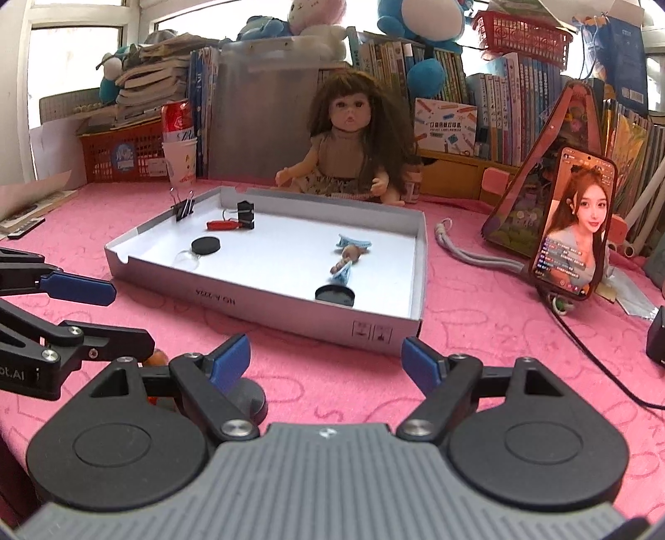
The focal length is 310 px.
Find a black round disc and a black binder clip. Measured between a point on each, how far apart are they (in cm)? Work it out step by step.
Black round disc: pixel (206, 244), depth ~ 33.0 cm
Black binder clip: pixel (245, 209), depth ~ 37.9 cm
Gap in the image plane ~ 5.8 cm
Depth gap = 37.9 - 33.0 = 4.9 cm
Total distance = sqrt(gap in the image plane**2 + depth gap**2) = sqrt(5.8**2 + 4.9**2) = 7.6 cm
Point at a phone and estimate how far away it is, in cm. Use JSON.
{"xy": [569, 261], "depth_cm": 25.6}
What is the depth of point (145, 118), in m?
0.557
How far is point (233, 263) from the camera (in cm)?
31.3
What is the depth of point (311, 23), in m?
0.532
